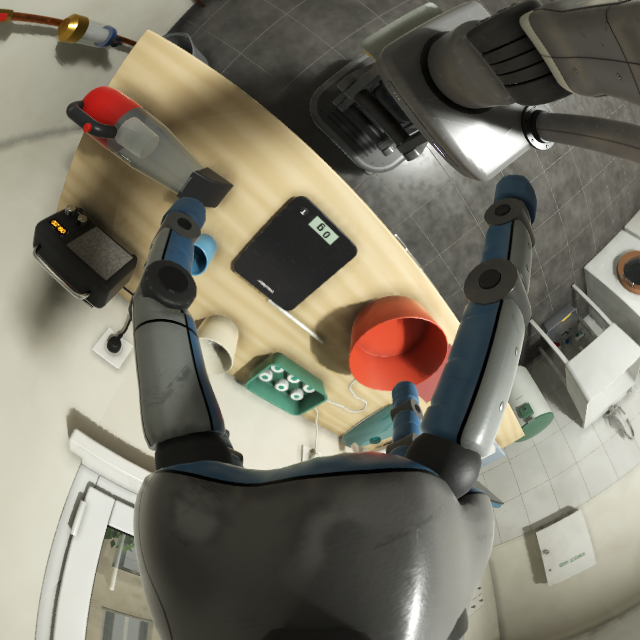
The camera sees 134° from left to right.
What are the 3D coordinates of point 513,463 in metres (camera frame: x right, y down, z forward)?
(1.572, 1.166, 1.607)

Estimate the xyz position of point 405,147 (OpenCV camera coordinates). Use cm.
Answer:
(20.2, -40.8, 53.4)

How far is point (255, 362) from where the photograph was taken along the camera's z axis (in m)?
0.747

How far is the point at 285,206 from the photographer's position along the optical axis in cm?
49.6

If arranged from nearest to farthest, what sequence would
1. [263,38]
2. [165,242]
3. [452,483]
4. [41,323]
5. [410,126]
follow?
[452,483], [165,242], [41,323], [410,126], [263,38]

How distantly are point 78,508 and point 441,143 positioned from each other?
3.003ft

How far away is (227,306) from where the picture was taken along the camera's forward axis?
635 mm

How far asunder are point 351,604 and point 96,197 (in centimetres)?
75.5

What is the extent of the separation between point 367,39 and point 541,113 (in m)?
0.315

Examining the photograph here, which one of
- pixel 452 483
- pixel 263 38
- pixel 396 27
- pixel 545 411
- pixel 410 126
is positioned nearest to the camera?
pixel 452 483

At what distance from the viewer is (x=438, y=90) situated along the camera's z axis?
273 mm

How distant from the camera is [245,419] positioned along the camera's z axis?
726mm

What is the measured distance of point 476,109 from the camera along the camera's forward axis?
0.281m

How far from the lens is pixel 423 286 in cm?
60.0

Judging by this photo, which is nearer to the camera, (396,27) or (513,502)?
(396,27)

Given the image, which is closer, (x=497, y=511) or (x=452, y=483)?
(x=452, y=483)

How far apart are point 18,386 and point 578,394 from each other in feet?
8.189

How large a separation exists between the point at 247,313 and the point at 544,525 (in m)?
2.394

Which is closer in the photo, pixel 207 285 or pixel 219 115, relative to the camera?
pixel 219 115

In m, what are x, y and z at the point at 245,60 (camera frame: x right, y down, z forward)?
(-0.349, -1.216, 0.830)

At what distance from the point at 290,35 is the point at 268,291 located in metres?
1.261

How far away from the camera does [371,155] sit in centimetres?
94.0

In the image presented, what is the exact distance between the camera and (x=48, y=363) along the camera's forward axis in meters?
0.367
